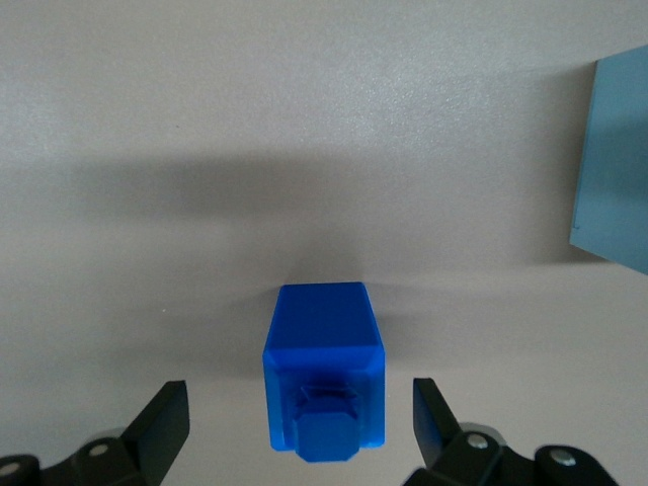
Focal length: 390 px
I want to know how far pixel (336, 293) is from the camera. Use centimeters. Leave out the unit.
19.8
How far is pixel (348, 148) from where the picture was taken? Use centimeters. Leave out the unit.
19.3
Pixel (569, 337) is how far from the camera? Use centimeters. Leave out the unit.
22.1
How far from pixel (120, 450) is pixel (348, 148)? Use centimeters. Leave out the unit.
15.1
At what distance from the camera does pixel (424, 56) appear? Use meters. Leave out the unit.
0.182
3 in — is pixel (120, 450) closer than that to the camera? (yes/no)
No.
